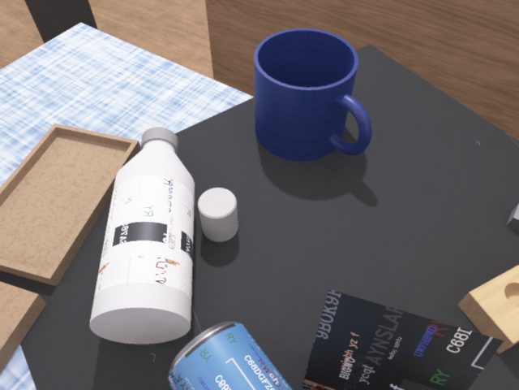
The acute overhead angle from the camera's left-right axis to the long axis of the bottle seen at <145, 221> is 86 deg.
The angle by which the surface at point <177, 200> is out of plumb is 44 deg.
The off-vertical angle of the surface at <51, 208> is 90 deg.
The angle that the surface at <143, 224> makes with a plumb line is 85 deg.
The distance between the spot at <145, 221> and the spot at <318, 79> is 22.6 centimetres.
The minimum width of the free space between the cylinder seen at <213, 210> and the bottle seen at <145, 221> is 0.4 centimetres.
